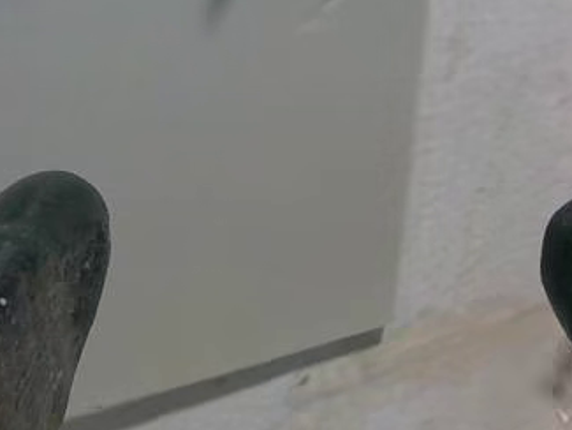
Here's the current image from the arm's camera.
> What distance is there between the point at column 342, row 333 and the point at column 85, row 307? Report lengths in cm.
approx 17.6 centimeters
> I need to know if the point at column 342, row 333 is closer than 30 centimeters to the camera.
yes
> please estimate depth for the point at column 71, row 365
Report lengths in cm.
Maybe 9.0 centimeters.
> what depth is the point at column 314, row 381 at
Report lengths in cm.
It's 26.1 centimeters away.
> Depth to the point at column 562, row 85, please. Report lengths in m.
Its depth is about 0.296 meters.
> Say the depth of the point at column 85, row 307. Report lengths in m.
0.093 meters from the camera.
